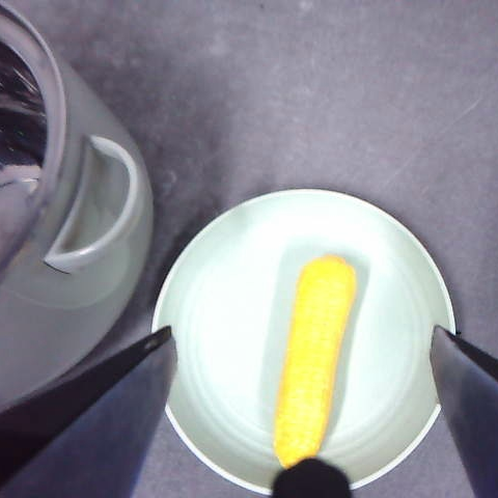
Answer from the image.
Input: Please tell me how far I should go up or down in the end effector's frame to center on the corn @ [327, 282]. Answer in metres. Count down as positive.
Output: 0.058
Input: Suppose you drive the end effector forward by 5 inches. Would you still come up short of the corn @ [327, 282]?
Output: Yes
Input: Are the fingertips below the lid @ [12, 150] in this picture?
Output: Yes
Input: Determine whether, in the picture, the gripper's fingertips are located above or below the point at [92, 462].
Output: Above
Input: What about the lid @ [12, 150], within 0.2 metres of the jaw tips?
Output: No
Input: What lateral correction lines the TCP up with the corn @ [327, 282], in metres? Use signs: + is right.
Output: 0.016
